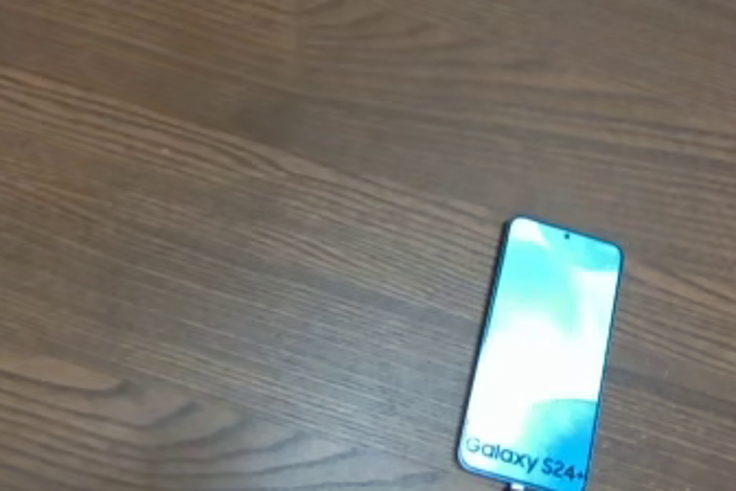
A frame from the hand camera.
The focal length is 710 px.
- Check whether the width of the slim blue-screen smartphone is under 20cm.
- yes
- Please tell me how long the slim blue-screen smartphone is.
- 15.4cm
